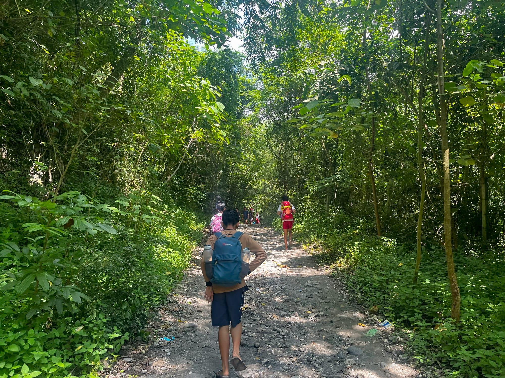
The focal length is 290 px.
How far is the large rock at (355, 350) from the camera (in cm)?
356.8
